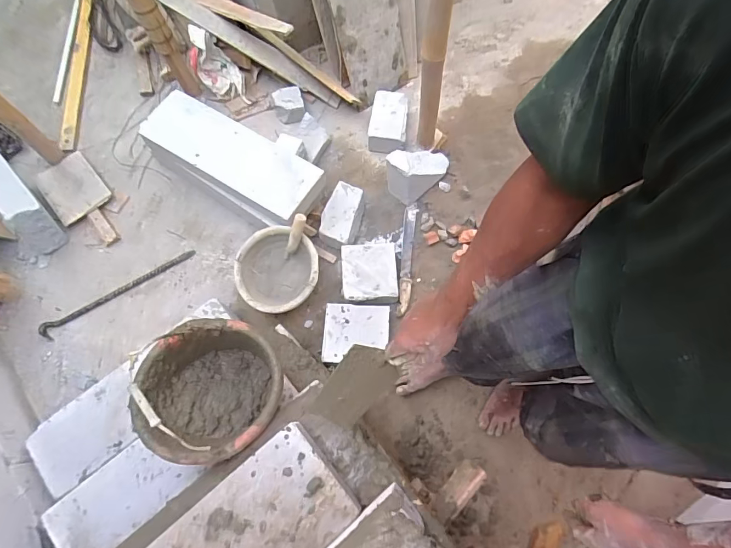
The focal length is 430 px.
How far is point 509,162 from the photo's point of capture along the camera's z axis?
1642mm

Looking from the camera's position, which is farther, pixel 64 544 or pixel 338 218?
pixel 338 218

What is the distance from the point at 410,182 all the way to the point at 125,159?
121.6 centimetres

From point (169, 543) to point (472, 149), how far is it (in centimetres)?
153.0

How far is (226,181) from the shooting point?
1.402 meters

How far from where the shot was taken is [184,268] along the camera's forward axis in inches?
61.72

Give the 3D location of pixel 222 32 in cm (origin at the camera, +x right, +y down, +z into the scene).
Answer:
(-56.4, -96.1, 171.7)

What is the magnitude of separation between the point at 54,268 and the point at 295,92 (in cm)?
112.8

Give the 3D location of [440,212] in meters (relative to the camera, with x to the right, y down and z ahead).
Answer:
(0.277, -0.226, 1.576)

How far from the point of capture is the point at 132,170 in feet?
5.718

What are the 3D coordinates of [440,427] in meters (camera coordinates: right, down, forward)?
(0.235, 0.481, 1.348)

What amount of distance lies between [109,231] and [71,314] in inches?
12.86

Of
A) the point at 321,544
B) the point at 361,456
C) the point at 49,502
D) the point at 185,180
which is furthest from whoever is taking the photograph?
the point at 185,180

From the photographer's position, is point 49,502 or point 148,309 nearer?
point 49,502

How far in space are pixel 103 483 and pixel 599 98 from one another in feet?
4.064

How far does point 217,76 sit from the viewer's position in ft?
5.952

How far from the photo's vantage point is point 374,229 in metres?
1.580

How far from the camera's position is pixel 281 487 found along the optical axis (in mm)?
776

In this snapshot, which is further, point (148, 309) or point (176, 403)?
point (148, 309)

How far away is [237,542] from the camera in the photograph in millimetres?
755

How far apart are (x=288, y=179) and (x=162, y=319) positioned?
656mm

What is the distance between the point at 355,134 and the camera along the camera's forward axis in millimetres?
1713

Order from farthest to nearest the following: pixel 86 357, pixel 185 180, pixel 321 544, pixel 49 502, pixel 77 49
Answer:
pixel 77 49, pixel 185 180, pixel 86 357, pixel 49 502, pixel 321 544
